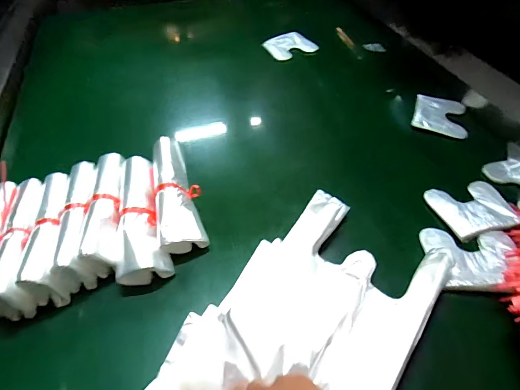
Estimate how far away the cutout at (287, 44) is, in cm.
92.4
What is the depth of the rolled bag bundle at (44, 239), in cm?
49.5
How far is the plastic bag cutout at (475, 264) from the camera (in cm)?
48.6
